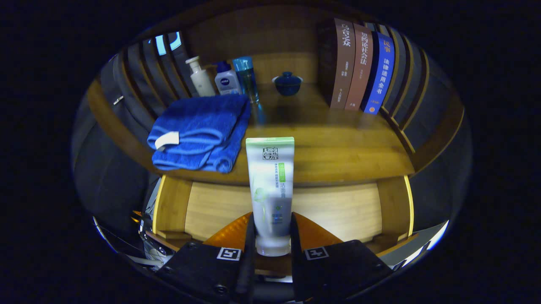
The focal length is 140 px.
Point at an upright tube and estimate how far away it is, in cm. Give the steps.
Position in the image: (270, 185)
Opposite edges: (251, 197), (292, 196)
Apparent size = sqrt((292 - 251)^2 + (197 - 196)^2) = 41 px
Real size ≈ 3.4 cm
Distance = focal length * real size / apparent size = 140 * 3.4 / 41 = 11.6 cm
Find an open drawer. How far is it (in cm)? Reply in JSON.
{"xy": [338, 211], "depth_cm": 25.9}
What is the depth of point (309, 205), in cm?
27.4
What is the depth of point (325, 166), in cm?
19.9
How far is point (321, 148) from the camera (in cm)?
22.0
